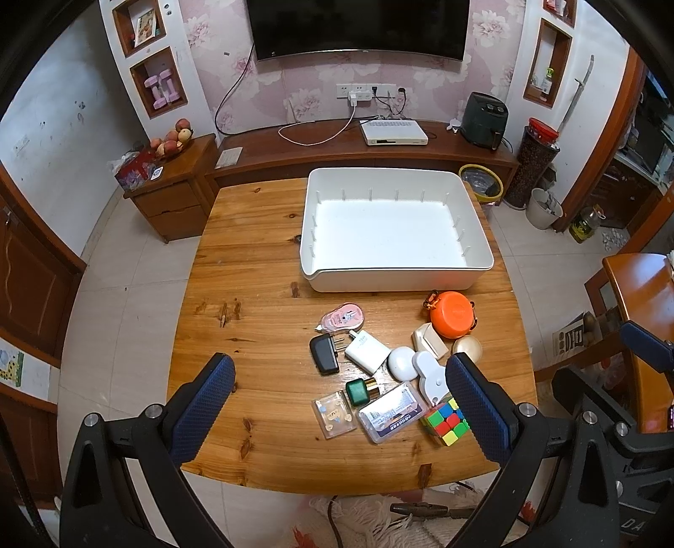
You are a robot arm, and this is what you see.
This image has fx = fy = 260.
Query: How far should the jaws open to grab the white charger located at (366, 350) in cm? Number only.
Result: 5.3
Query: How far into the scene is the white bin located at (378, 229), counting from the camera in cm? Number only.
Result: 49.3
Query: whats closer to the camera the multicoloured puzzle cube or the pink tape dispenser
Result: multicoloured puzzle cube
